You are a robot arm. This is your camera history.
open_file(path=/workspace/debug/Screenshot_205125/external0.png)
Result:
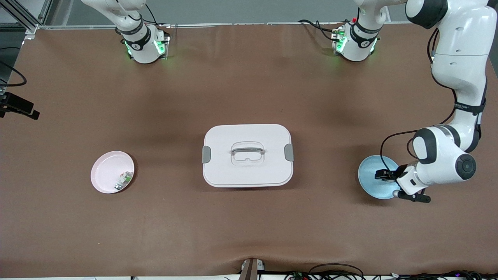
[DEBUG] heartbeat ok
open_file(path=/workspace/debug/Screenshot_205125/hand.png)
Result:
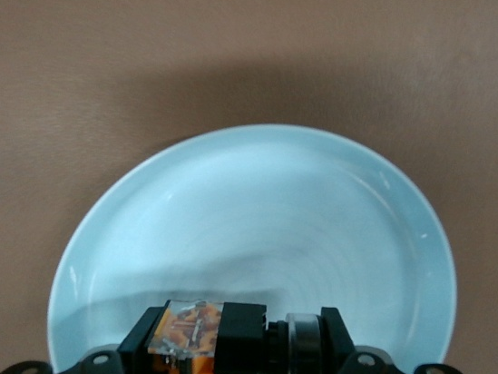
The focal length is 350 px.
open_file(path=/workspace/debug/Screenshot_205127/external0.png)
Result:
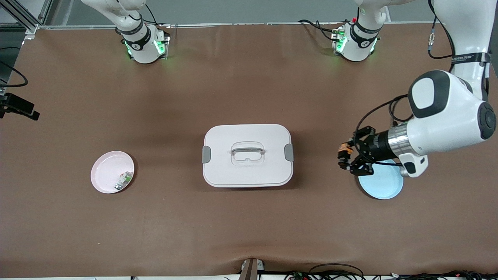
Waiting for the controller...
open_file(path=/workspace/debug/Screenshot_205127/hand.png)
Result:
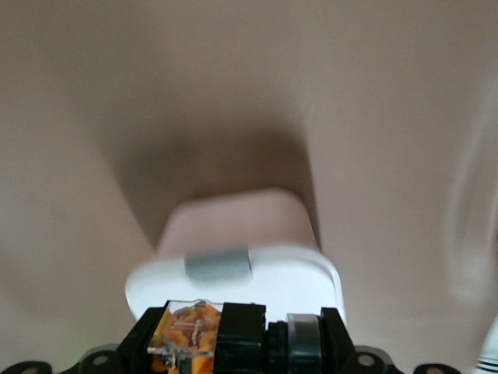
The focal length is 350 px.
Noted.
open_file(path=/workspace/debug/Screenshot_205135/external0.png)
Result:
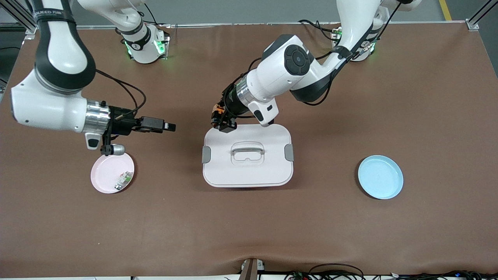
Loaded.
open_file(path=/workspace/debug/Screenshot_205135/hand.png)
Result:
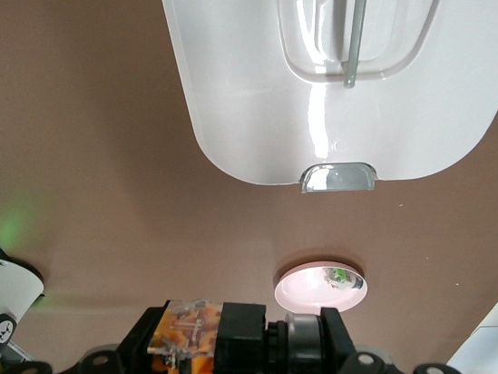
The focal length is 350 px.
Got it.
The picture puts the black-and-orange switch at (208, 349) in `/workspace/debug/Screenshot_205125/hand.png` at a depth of 12.1 cm.
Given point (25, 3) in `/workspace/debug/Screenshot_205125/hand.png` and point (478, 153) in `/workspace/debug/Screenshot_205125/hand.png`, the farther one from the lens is point (478, 153) in `/workspace/debug/Screenshot_205125/hand.png`.
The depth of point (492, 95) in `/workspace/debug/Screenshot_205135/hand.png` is 24.4 cm.
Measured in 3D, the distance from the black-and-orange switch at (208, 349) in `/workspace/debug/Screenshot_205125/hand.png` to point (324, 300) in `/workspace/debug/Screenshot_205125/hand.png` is 7.4 cm.
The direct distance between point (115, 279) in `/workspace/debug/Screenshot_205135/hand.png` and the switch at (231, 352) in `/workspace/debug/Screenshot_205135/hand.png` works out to 63.3 cm.
